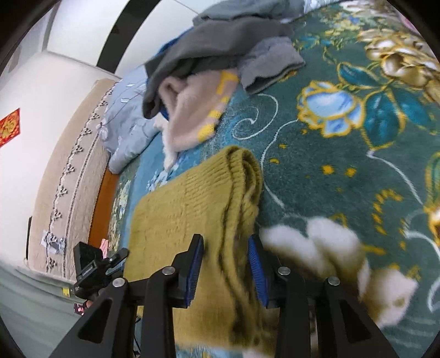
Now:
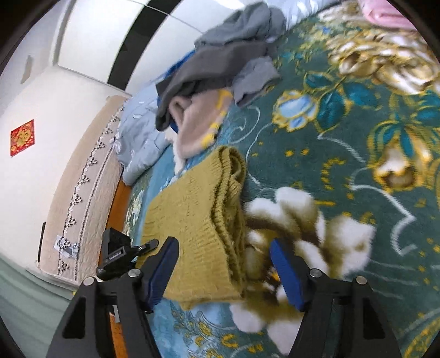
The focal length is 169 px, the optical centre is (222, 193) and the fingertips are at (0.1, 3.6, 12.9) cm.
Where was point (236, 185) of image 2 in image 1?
[251, 211]
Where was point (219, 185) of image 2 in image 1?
[228, 207]
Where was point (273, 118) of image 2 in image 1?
[299, 113]
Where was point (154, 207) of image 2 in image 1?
[141, 212]
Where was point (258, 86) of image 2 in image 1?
[274, 70]
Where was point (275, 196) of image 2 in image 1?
[307, 229]
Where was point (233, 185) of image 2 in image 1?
[248, 211]
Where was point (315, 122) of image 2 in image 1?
[362, 131]
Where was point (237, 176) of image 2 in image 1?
[252, 194]
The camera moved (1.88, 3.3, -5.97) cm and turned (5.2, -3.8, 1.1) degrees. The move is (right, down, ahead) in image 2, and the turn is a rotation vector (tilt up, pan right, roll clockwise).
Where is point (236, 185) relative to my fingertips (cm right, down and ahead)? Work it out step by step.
Same point in image 1: (251, 211)
Lens distortion: small
With the camera's turn undone = (251, 211) rotated by (-5.2, 3.8, -1.1) degrees = (264, 226)
Parallax in y = 226 − 185 = 41 px
Pixels from centre = 226 − 193 = 33 px
Depth = (focal length × move down − pixels from centre × move ahead) ÷ parallax = (169 × 3.3 − 33 × (-5.97)) ÷ 41 = (557.7 − (-197.01)) ÷ 41 = 754.71 ÷ 41 = 18.4 cm
Right of the camera = (x − centre x) × depth ÷ focal length = (236 − 222) × 18.4 ÷ 169 = 1.5 cm
Down from the camera = (y − centre y) × depth ÷ focal length = (185 − 193) × 18.4 ÷ 169 = -0.9 cm
From the fingertips = (right, down, depth) − fingertips = (1.5, -0.9, 18.4) − (0.1, 3.6, 12.9) = (1.4, -4.5, 5.5) cm
Between the fingers? no
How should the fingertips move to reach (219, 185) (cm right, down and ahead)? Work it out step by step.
Same point in image 1: (228, 207)
Lens distortion: small
With the camera's turn undone = (228, 207) rotated by (-5.2, 3.8, -1.1) degrees = (240, 222)
Parallax in y = 222 − 185 = 37 px
Pixels from centre = 222 − 193 = 29 px
Depth = (focal length × move down − pixels from centre × move ahead) ÷ parallax = (169 × 3.3 − 29 × (-5.97)) ÷ 37 = (557.7 − (-173.13)) ÷ 37 = 730.83 ÷ 37 = 19.8 cm
Right of the camera = (x − centre x) × depth ÷ focal length = (219 − 222) × 19.8 ÷ 169 = -0.4 cm
Down from the camera = (y − centre y) × depth ÷ focal length = (185 − 193) × 19.8 ÷ 169 = -0.9 cm
From the fingertips = (right, down, depth) − fingertips = (-0.4, -0.9, 19.8) − (0.1, 3.6, 12.9) = (-0.5, -4.5, 6.9) cm
Between the fingers? no
